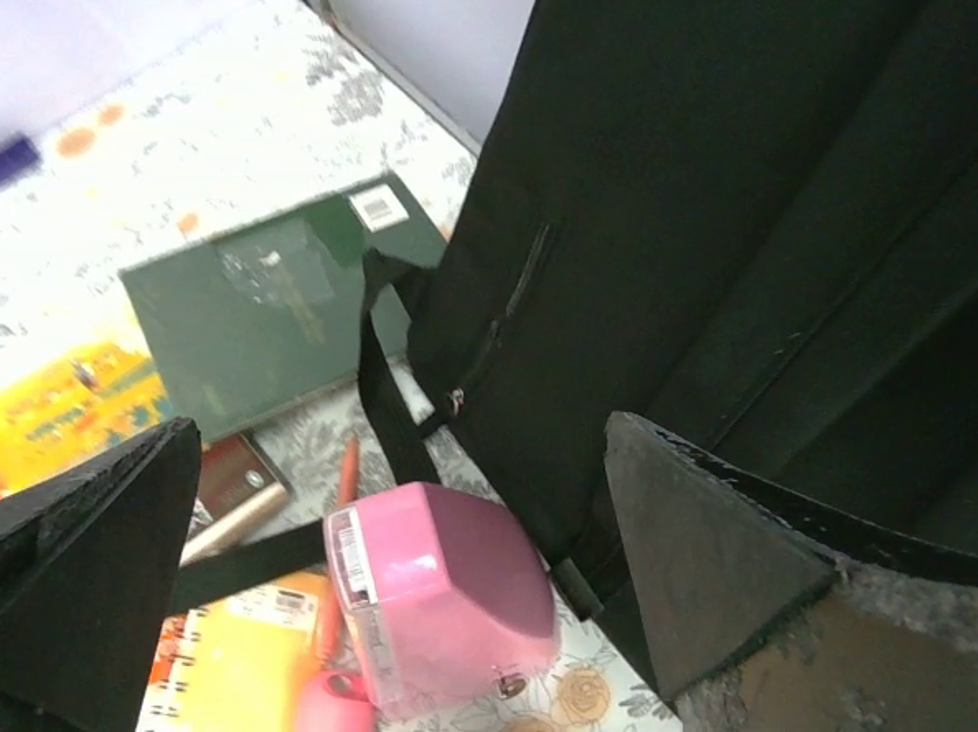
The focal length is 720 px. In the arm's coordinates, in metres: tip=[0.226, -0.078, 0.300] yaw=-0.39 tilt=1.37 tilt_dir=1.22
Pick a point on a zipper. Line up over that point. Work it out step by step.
Zipper: pixel (477, 370)
Going straight down, the gripper lands at: (459, 549)
Gap right in the picture ≈ 0.004 m
Gap up in the picture ≈ 0.108 m
Picture right, in the arm's axes = (cos(yaw), sin(yaw)) = (cos(-0.39), sin(-0.39)) = (0.925, -0.380)
Picture up, in the arm's axes = (-sin(yaw), cos(yaw)) = (0.380, 0.925)
Move = gap right · picture right + gap up · picture up = 0.004 · (0.925, -0.380) + 0.108 · (0.380, 0.925) = (0.045, 0.098) m
Target = tip + move = (0.226, -0.078) + (0.045, 0.098) = (0.271, 0.020) m
Length of the move = √(0.045² + 0.098²) = 0.108 m
Lined up before the move (within 0.02 m)? 0.108 ≥ 0.02, so no
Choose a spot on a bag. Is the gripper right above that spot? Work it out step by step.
Bag: pixel (769, 258)
Going straight down, the gripper lands at: (459, 549)
Gap right in the picture ≈ 0.092 m
Gap up in the picture ≈ 0.054 m
Picture right, in the arm's axes = (cos(yaw), sin(yaw)) = (cos(-0.39), sin(-0.39)) = (0.925, -0.380)
Picture up, in the arm's axes = (-sin(yaw), cos(yaw)) = (0.380, 0.925)
Move = gap right · picture right + gap up · picture up = 0.092 · (0.925, -0.380) + 0.054 · (0.380, 0.925) = (0.106, 0.015) m
Target = tip + move = (0.226, -0.078) + (0.106, 0.015) = (0.332, -0.063) m
Length of the move = √(0.106² + 0.015²) = 0.107 m
Lined up (within 0.02 m)? 0.107 ≥ 0.02, so no
